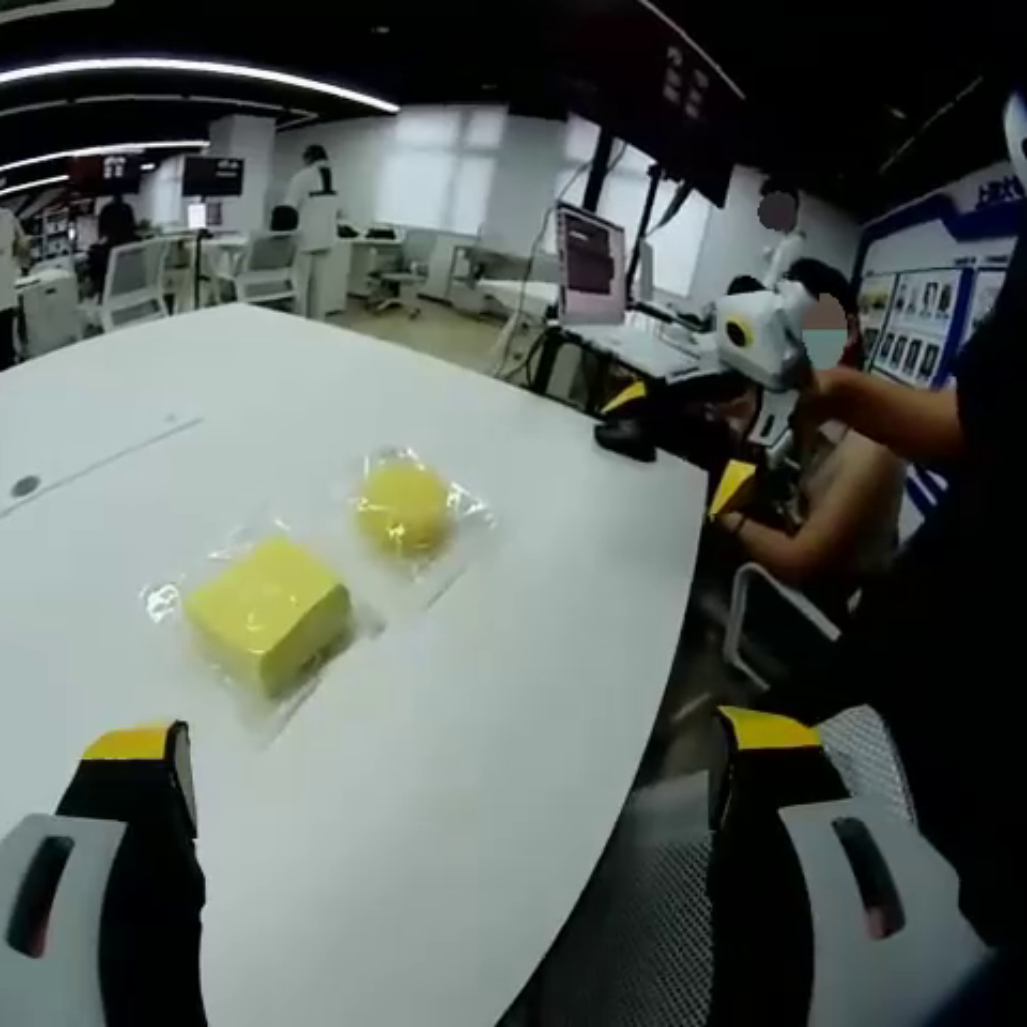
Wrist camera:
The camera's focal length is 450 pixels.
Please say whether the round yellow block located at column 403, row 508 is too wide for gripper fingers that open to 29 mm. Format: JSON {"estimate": true}
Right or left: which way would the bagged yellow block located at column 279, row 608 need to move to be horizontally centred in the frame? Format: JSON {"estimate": "right"}
